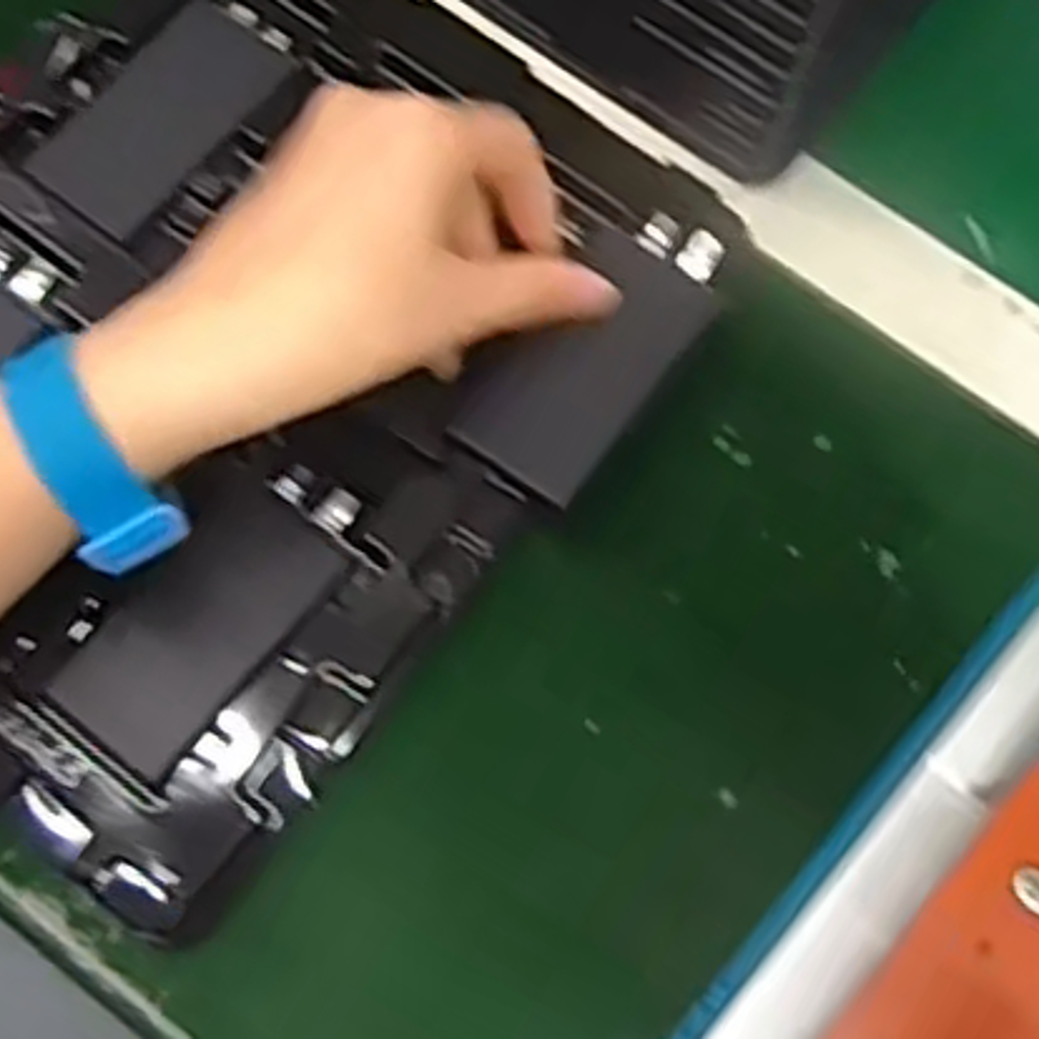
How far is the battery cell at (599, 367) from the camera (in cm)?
43.2
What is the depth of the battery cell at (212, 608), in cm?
41.2
